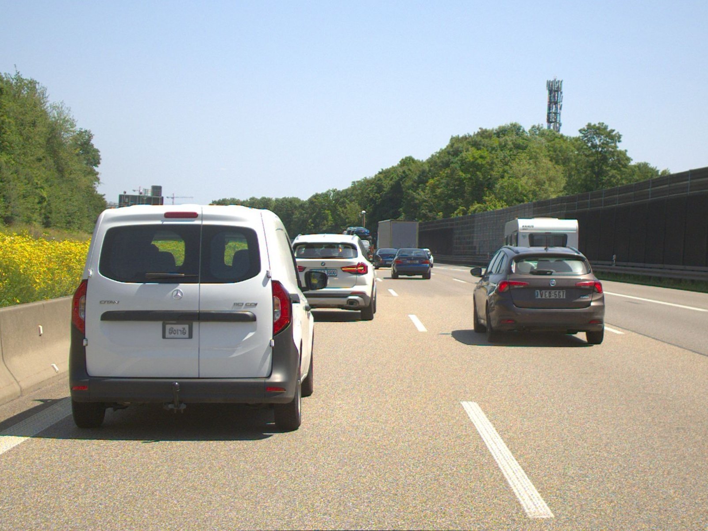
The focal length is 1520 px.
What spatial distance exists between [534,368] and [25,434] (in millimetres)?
8495

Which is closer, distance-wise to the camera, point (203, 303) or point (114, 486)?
point (114, 486)

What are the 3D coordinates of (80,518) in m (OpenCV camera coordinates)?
(-1.53, 1.40, 8.45)

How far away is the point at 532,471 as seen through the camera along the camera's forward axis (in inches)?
408

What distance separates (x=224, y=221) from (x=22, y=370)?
450 centimetres

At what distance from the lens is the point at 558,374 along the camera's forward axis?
18.2 m

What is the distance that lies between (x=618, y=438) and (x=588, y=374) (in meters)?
6.04

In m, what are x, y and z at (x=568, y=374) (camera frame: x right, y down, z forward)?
(2.57, 1.30, 18.17)

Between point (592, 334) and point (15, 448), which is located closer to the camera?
point (15, 448)

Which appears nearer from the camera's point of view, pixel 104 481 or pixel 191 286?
pixel 104 481

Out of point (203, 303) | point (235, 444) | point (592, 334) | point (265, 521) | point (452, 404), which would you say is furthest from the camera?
point (592, 334)

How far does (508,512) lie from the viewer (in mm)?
8743

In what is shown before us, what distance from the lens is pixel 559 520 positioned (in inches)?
338

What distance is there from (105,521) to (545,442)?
4585mm

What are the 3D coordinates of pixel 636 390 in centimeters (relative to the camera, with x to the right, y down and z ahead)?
(301, 132, 1614)

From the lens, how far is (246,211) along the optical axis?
37.0 ft

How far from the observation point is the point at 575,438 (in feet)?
39.6

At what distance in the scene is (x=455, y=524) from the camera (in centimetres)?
838

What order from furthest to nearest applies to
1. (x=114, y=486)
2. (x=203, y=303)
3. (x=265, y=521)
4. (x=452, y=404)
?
(x=452, y=404), (x=203, y=303), (x=114, y=486), (x=265, y=521)

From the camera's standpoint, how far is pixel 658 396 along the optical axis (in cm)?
1568

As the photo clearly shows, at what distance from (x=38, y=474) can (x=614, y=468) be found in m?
3.93

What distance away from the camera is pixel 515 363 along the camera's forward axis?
64.5 feet

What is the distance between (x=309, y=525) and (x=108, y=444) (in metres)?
3.62
